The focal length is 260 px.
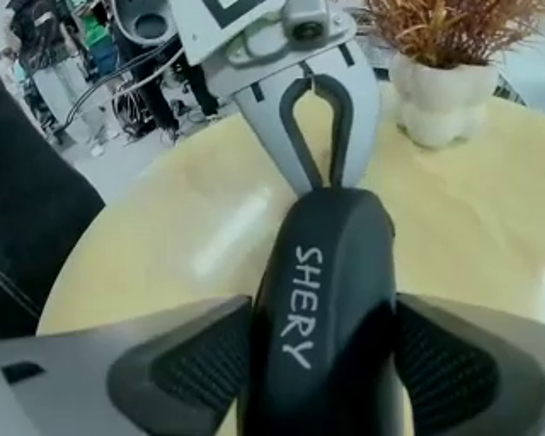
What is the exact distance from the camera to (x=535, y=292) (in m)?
0.11

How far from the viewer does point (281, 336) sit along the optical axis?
94mm

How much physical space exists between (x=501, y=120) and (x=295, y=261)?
29.9cm

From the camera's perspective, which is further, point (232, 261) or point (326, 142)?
point (326, 142)

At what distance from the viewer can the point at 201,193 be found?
26.0 cm

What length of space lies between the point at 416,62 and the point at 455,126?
0.07 metres

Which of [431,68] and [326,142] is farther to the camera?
[326,142]

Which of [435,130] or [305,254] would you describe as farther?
[435,130]

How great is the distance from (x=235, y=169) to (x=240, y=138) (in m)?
0.06

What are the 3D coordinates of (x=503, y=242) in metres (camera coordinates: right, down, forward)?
(0.160, 0.025, 0.139)

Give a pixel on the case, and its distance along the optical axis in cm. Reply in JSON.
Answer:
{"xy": [324, 247], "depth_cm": 10.8}

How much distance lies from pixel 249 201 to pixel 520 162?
0.866 feet

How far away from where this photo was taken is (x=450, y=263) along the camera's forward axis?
14.7 cm

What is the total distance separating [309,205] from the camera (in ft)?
0.40

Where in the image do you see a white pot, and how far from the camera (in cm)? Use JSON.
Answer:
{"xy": [443, 99], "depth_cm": 16.7}

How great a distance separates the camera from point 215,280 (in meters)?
0.20

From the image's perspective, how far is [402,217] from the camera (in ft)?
0.59

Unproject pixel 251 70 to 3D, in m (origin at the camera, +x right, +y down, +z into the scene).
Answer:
(-0.016, -0.092, 0.146)

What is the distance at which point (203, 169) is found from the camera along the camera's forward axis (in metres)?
0.28
